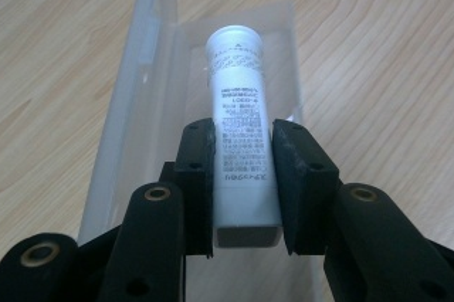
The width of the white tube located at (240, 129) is 1.7 cm.
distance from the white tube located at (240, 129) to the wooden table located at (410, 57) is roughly 11.9 cm
